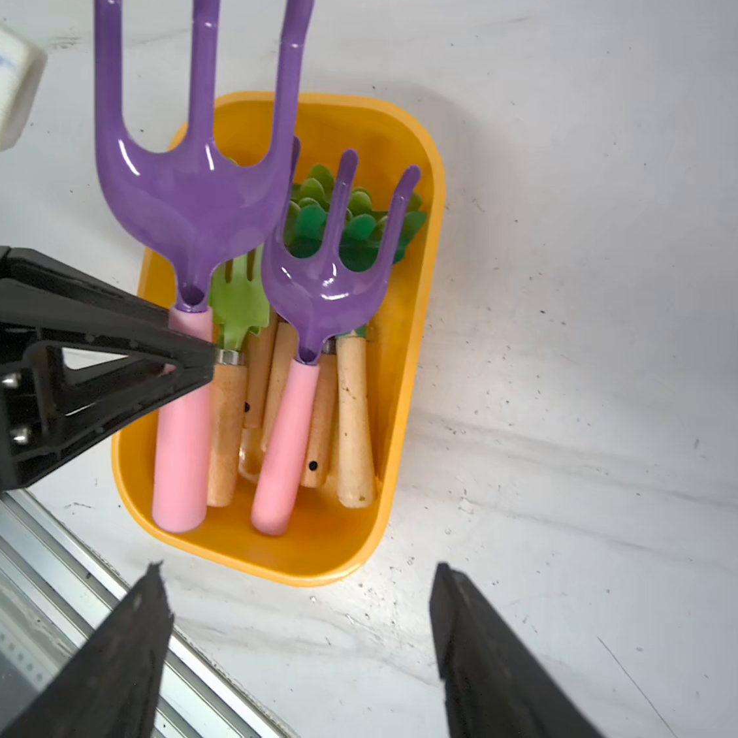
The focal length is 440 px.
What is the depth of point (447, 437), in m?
0.276
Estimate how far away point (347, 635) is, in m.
0.285
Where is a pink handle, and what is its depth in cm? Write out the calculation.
Pixel: (287, 448)
Opposite edges: (266, 534), (305, 364)
Size in pixels = √((305 − 266)² + (534 − 364)²) = 174 px
True size ≈ 9.6 cm
Depth = focal length × true size ÷ size in pixels = 440 × 9.6 ÷ 174 = 24.3 cm
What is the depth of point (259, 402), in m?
0.285
